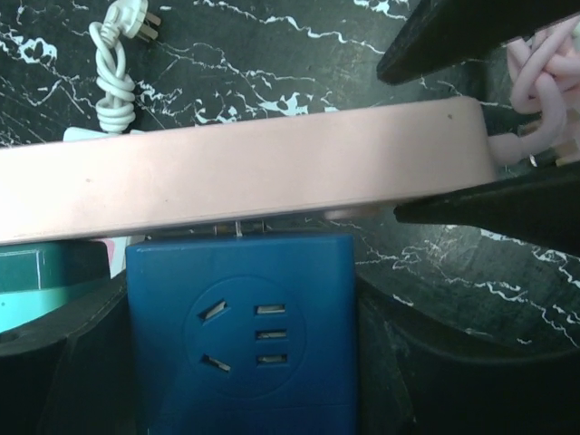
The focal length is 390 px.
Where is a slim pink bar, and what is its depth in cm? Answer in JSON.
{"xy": [124, 185], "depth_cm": 10.5}
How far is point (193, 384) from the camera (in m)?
0.096
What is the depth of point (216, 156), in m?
0.105
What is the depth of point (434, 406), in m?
0.061
